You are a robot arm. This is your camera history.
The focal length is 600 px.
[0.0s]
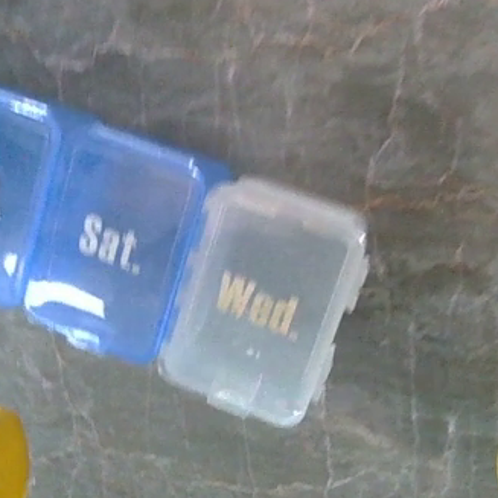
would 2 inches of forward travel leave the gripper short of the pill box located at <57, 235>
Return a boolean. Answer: false
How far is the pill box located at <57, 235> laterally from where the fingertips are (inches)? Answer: 1.5 inches to the left
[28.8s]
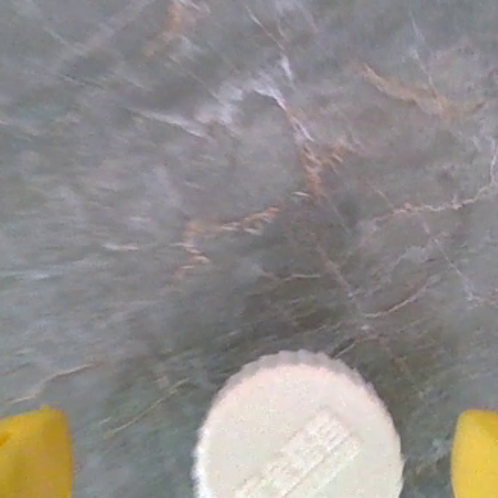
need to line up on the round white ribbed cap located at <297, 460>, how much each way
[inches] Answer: 0.3 inches to the right and 0.8 inches down
